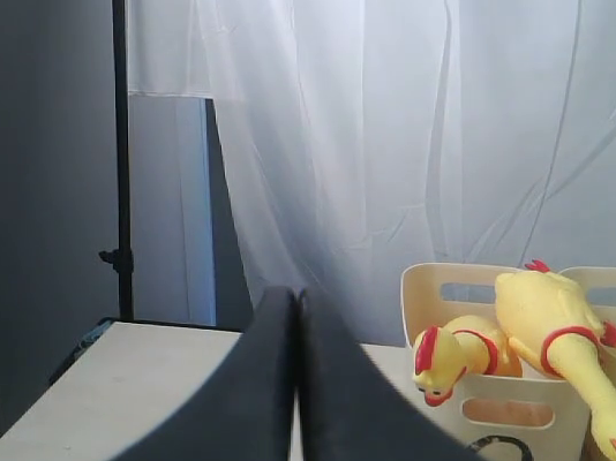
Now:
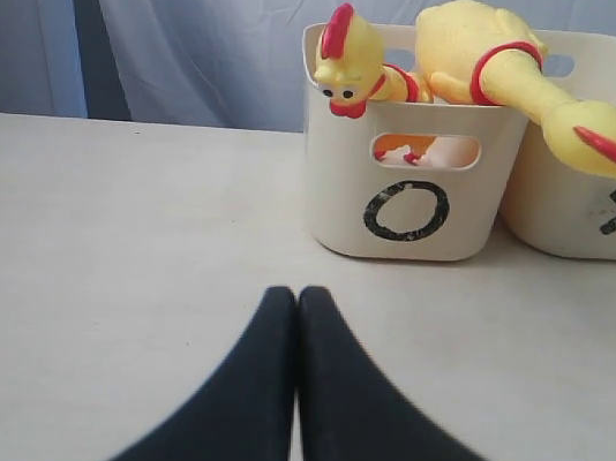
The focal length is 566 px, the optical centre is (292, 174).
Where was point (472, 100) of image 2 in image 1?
[543, 370]
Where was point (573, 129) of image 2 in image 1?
[610, 441]
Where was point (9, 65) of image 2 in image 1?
[156, 260]
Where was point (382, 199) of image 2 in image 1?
[474, 450]
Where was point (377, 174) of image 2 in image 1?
[468, 429]
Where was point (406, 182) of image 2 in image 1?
[493, 436]
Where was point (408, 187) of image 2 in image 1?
[495, 440]
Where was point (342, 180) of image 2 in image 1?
hidden
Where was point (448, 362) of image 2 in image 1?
out of view
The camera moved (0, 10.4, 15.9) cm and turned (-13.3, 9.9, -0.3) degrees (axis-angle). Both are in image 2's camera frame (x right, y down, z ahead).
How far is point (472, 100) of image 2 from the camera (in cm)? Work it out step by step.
Same point in image 1: (543, 370)
Lens distortion: small
Without the rotation = (543, 370) rotated by (13.3, -9.9, 0.3) degrees = (423, 225)
Shift in y = 225 - 100 = 125 px
Pixels from centre = 225 - 174 = 51 px
Depth = (focal length * move down - pixels from centre * move ahead) / shift = (566 * 10.4 - 51 * 15.9) / 125 = (5886.4 - 810.9) / 125 = 5075.5 / 125 = 40.6 cm
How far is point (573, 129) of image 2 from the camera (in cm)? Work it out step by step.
Same point in image 1: (610, 441)
Lens distortion: small
Without the rotation = (610, 441) rotated by (13.3, -9.9, 0.3) degrees = (473, 282)
Shift in y = 282 - 129 = 153 px
Pixels from centre = 282 - 174 = 108 px
Depth = (focal length * move down - pixels from centre * move ahead) / shift = (566 * 10.4 - 108 * 15.9) / 153 = (5886.4 - 1717.2) / 153 = 4169.2 / 153 = 27.2 cm
